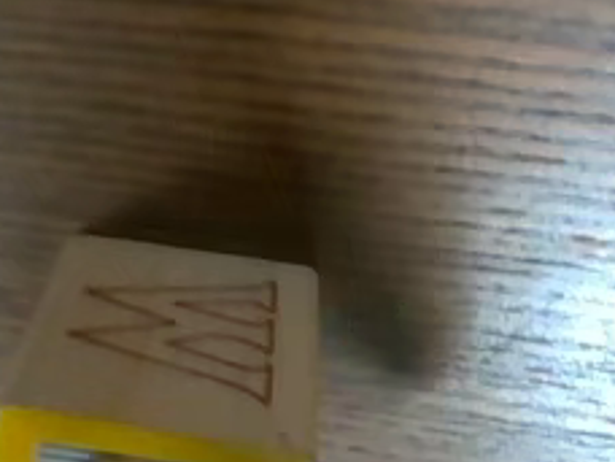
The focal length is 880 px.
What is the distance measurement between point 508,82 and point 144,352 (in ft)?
0.150

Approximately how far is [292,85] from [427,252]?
0.025 m

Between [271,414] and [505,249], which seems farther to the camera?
[505,249]

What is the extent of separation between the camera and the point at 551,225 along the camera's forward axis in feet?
0.334

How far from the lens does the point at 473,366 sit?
112mm

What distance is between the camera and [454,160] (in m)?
0.098

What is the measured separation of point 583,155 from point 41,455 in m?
0.063

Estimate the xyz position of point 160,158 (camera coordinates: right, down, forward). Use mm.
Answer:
(-17, -8, 97)

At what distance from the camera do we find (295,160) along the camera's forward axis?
98 mm

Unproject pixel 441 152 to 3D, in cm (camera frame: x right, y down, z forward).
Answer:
(1.4, -0.8, 9.7)

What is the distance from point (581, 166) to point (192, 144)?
4.1cm

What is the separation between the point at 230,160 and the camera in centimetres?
9.8

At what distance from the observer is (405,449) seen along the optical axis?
0.119 metres

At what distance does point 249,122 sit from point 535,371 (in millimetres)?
47

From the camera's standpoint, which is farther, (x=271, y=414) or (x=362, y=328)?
(x=362, y=328)

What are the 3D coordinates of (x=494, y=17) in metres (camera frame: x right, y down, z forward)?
(0.018, -0.021, 0.090)

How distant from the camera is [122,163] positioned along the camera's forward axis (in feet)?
0.320

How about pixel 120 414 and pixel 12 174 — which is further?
pixel 12 174

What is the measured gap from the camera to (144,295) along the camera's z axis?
3.66 inches

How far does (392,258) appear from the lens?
10.4cm
